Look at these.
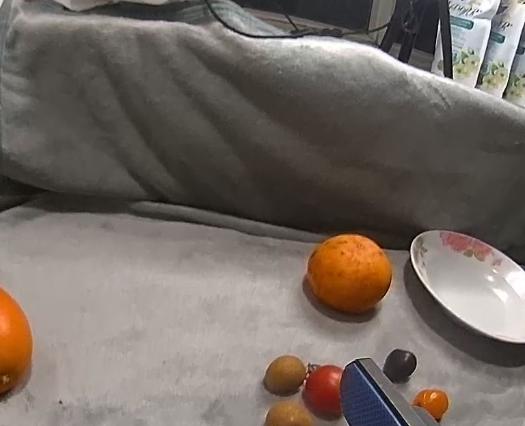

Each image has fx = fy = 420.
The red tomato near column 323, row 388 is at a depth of 9.9 inches.
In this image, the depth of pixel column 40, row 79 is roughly 13.7 inches.
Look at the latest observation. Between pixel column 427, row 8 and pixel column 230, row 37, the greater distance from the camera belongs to pixel column 427, row 8.
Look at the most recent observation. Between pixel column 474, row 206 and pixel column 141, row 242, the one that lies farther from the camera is pixel column 474, row 206.
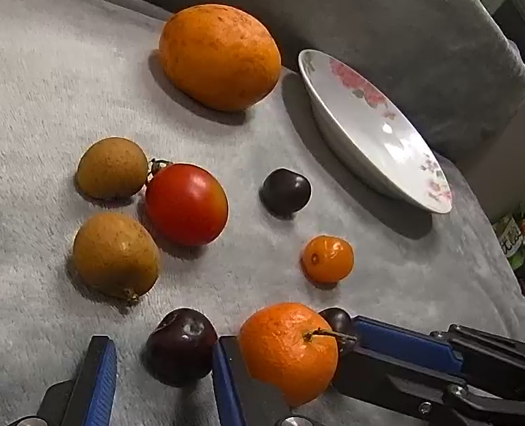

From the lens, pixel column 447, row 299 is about 11.6 inches away.
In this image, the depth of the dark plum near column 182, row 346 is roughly 4.7 inches.
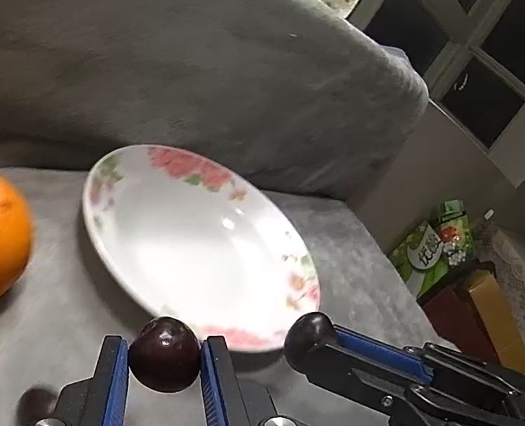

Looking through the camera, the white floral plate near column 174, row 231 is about 11.8 inches away.
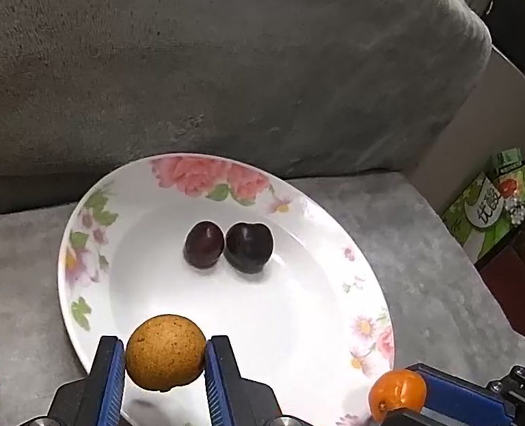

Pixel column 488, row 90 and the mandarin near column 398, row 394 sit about 18.2 inches from each other.
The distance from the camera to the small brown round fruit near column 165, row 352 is 4.5 inches.
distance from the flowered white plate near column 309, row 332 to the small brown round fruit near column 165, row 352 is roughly 5.1 inches
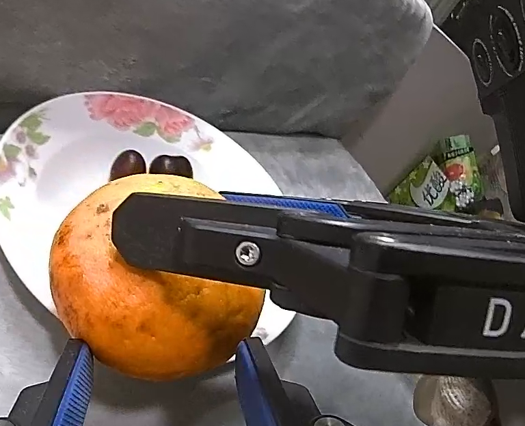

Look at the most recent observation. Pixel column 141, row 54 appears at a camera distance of 9.4 inches.
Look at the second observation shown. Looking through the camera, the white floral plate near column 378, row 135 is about 15.5 inches away.
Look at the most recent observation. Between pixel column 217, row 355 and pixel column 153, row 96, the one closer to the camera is pixel column 217, row 355.
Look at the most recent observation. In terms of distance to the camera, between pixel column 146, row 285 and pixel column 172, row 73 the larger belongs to pixel column 172, row 73.
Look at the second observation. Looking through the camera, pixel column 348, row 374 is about 5.8 inches away.
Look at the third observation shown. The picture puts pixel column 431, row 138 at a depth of 23.8 inches.
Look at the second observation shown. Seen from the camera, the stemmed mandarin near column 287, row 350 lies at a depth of 5.1 inches.
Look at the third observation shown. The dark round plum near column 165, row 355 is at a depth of 4.4 inches.
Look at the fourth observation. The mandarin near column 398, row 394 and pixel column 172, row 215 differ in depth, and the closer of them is the mandarin near column 398, row 394.
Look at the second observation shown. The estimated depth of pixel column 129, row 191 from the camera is 6.0 inches.
